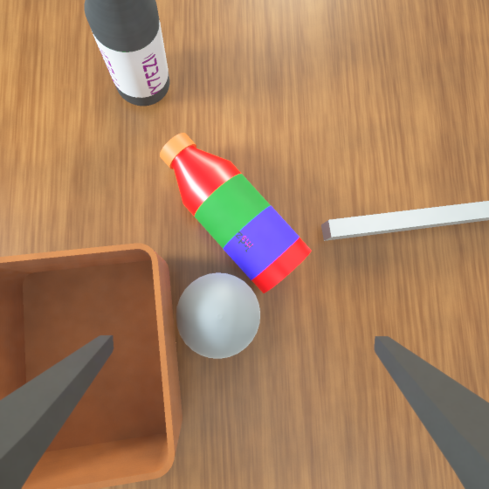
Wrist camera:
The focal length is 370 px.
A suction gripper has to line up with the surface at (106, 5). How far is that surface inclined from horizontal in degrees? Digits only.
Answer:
64
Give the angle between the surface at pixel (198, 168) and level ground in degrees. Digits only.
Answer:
27
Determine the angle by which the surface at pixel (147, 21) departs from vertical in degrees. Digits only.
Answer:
26
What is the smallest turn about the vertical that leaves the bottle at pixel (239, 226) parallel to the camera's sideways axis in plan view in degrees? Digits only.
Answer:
48
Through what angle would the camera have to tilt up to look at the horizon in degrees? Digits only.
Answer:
80
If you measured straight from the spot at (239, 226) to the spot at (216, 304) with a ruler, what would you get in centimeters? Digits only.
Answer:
6.3
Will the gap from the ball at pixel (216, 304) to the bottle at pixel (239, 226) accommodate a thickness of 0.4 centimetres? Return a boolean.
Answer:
True
